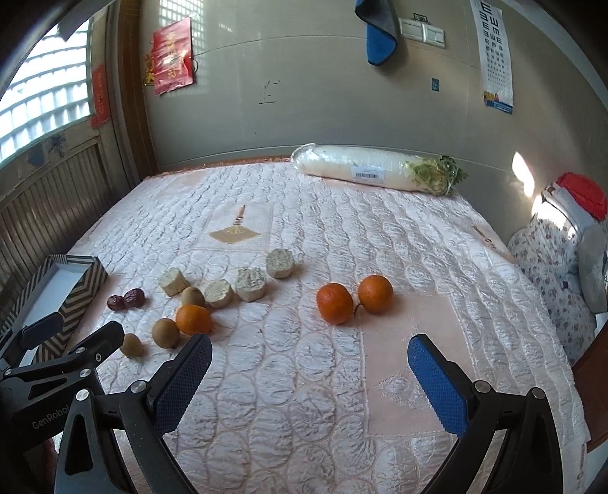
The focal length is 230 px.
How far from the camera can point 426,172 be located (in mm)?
344

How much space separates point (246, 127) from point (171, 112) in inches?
11.85

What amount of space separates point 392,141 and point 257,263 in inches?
27.32

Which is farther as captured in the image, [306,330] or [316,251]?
[316,251]

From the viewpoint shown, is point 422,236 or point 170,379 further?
point 422,236

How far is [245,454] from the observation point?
11.7 centimetres

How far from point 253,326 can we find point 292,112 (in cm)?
70.1

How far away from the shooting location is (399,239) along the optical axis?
28.7cm

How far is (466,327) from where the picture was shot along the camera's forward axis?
0.179 metres

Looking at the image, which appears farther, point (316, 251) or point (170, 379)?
point (316, 251)

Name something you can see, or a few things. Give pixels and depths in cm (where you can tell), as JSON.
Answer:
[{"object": "red cap", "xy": [583, 195]}, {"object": "wrapped white radish", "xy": [375, 170], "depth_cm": 37.4}]

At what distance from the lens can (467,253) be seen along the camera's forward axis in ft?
0.829

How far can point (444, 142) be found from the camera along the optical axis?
64.7 centimetres

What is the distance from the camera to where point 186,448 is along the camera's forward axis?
11.5 cm

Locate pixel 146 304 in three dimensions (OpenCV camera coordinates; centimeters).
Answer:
(-17.7, 3.8, 21.5)

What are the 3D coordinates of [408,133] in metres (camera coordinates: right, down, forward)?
(0.354, -0.466, 0.648)

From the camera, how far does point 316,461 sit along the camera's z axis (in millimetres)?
115

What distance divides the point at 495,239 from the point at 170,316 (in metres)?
0.449
